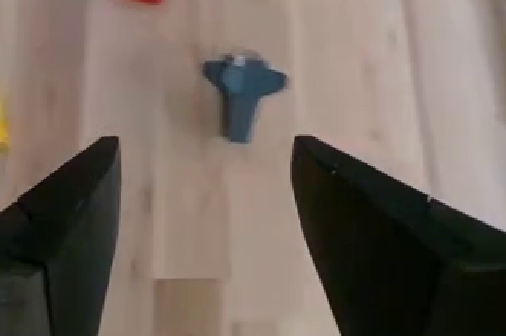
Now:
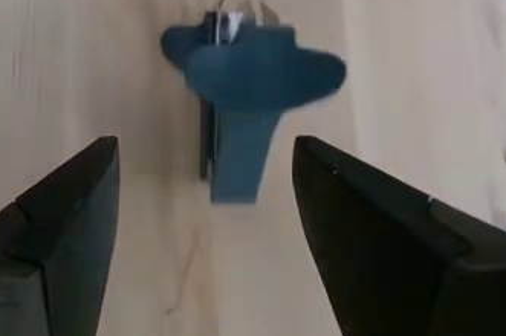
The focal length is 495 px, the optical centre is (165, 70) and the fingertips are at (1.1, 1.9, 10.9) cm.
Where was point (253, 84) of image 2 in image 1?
[246, 86]
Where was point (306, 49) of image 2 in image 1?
[272, 70]
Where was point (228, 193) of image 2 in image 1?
[236, 137]
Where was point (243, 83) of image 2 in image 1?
[246, 82]
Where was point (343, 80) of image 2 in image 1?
[289, 84]
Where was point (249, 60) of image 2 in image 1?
[249, 72]
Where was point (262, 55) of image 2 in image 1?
[251, 73]
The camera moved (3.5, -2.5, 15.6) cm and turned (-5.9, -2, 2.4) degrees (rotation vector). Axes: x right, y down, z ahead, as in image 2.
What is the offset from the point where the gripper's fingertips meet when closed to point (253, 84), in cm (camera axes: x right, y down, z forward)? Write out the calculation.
Same point in image 1: (246, 86)
Lens distortion: small
Corrected for the turn = (246, 86) rotated by (5.9, 2, -2.4) degrees = (264, 31)
Disparity in y = 31 − 84 = -53 px
Pixels from centre = 31 − 70 = -39 px
Depth = (focal length × move down − pixels from centre × move ahead) ÷ disparity = (495 × (-2.5) − (-39) × 15.6) ÷ (-53) = (-1237.5 − (-608.4)) ÷ (-53) = -629.1 ÷ (-53) = 11.9 cm
Right of the camera = (x − centre x) × depth ÷ focal length = (253 − 165) × 11.9 ÷ 495 = 2.1 cm
Down from the camera = (y − centre y) × depth ÷ focal length = (84 − 70) × 11.9 ÷ 495 = 0.3 cm
Offset = (right, down, depth) − fingertips = (2.1, 0.3, 11.9) − (1.1, 1.9, 10.9) = (1.0, -1.6, 1.0) cm
Between the fingers? maybe
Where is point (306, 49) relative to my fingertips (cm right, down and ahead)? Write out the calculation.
Same point in image 1: (272, 70)
Lens distortion: small
Corrected for the turn = (272, 70) rotated by (5.9, 2, -2.4) degrees = (290, 14)
Disparity in y = 14 − 49 = -35 px
Pixels from centre = 14 − 70 = -56 px
Depth = (focal length × move down − pixels from centre × move ahead) ÷ disparity = (495 × (-2.5) − (-56) × 15.6) ÷ (-35) = (-1237.5 − (-873.6)) ÷ (-35) = -363.9 ÷ (-35) = 10.4 cm
Right of the camera = (x − centre x) × depth ÷ focal length = (306 − 165) × 10.4 ÷ 495 = 3.0 cm
Down from the camera = (y − centre y) × depth ÷ focal length = (49 − 70) × 10.4 ÷ 495 = -0.4 cm
Offset = (right, down, depth) − fingertips = (3.0, -0.4, 10.4) − (1.1, 1.9, 10.9) = (1.9, -2.3, -0.5) cm
Between the fingers? no
